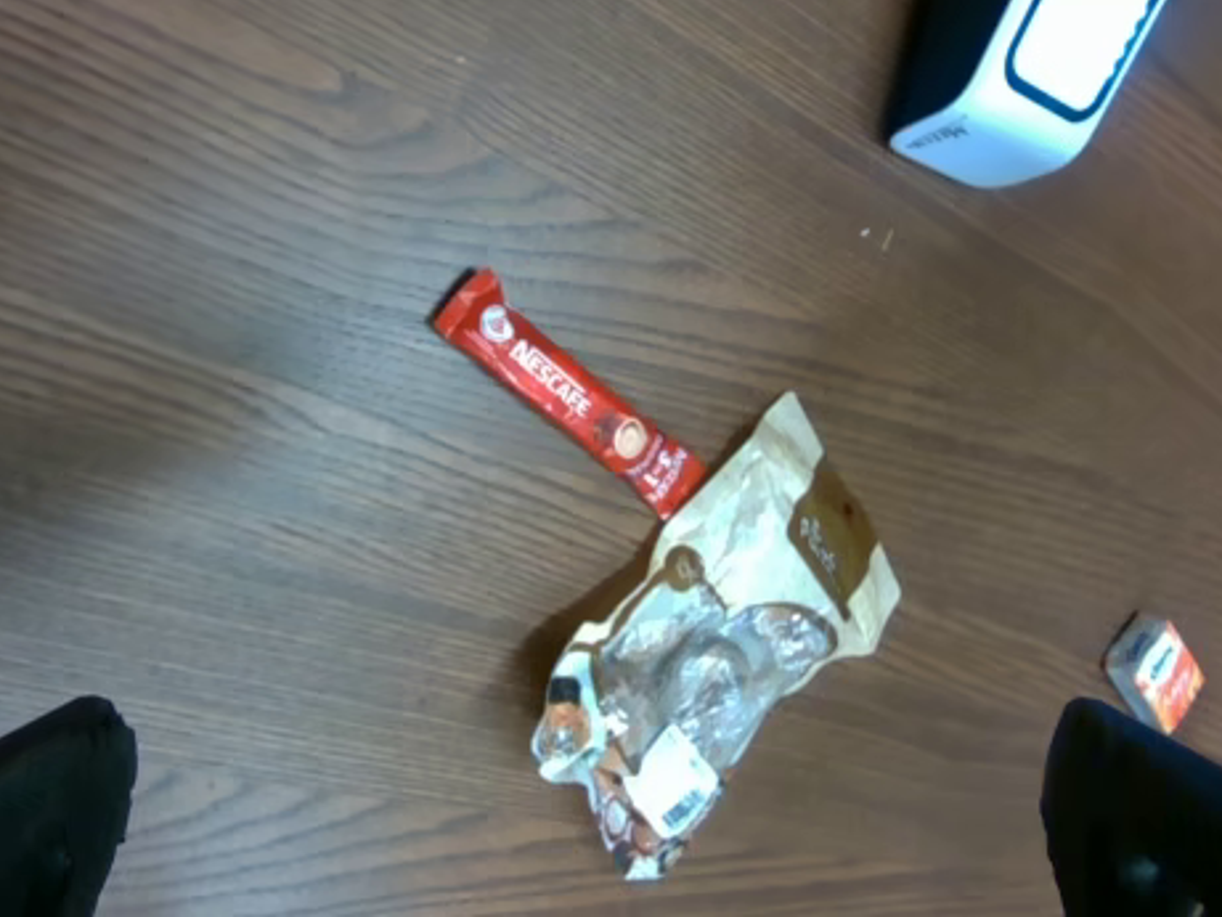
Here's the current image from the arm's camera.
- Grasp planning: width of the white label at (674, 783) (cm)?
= 3.9
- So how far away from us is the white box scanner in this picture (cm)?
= 39.6
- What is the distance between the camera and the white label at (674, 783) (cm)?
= 41.7
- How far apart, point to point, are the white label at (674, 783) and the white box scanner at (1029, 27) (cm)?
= 39.4
